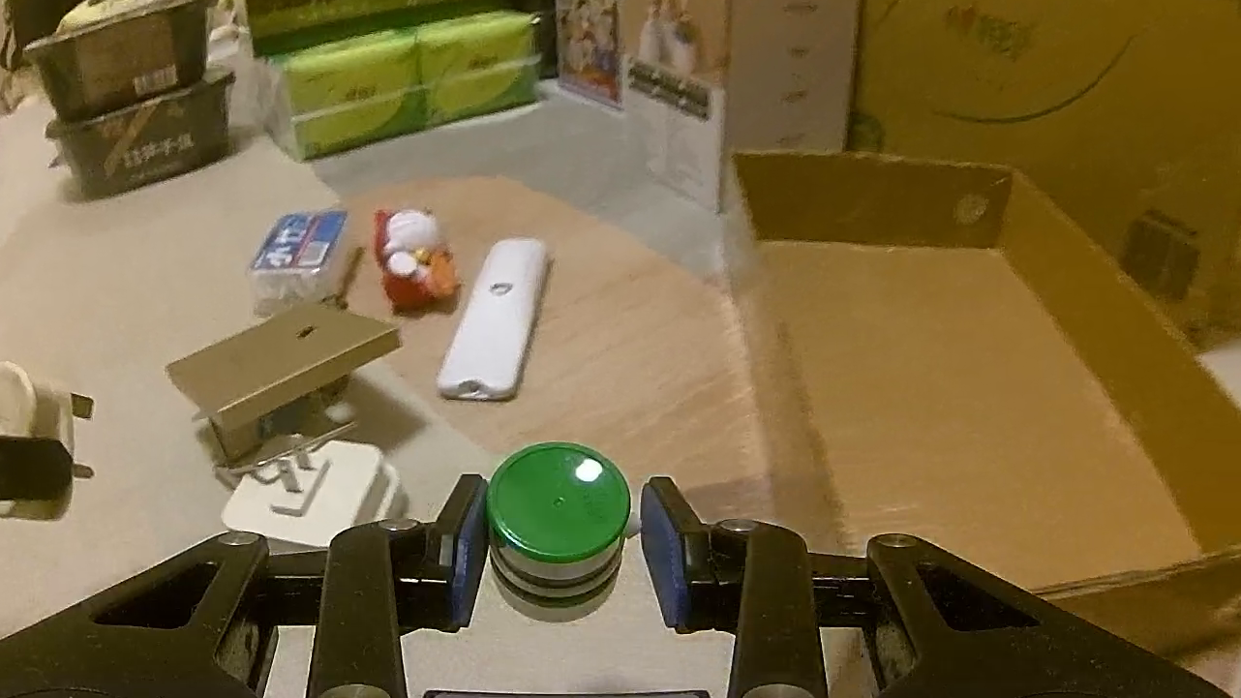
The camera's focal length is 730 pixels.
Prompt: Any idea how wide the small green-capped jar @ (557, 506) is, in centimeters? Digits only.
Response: 2.3

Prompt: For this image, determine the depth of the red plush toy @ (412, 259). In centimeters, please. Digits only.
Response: 40.2

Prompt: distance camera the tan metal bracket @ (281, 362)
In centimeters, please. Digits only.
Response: 28.9

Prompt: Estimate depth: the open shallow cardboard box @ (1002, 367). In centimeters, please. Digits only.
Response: 34.4

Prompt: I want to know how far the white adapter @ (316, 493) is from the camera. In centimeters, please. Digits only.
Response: 25.8

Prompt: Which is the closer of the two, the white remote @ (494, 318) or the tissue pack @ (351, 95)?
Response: white remote

